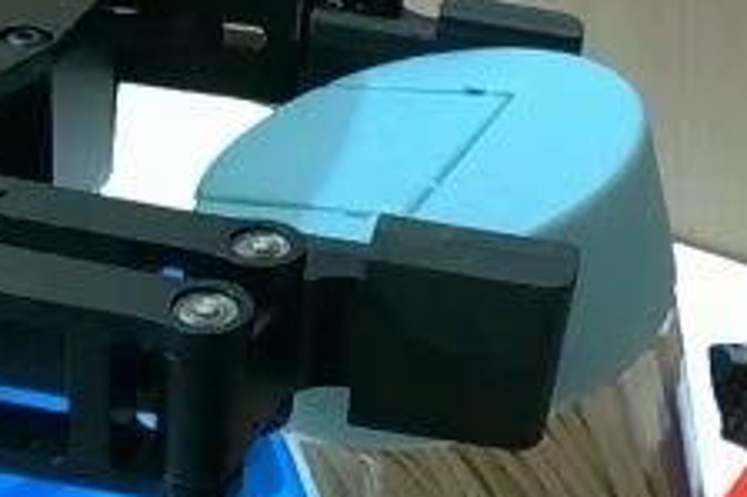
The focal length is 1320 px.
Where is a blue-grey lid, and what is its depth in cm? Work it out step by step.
Position in the image: (491, 138)
Endpoints: (316, 91), (670, 285)
Size in pixels = sqrt((670 - 316)**2 + (285 - 91)**2) = 404 px
True size ~ 4.7 cm
Distance = focal length * true size / size in pixels = 1320 * 4.7 / 404 = 15.4 cm
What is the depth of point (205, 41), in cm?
17.7
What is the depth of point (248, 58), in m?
0.177
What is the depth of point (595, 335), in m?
0.133
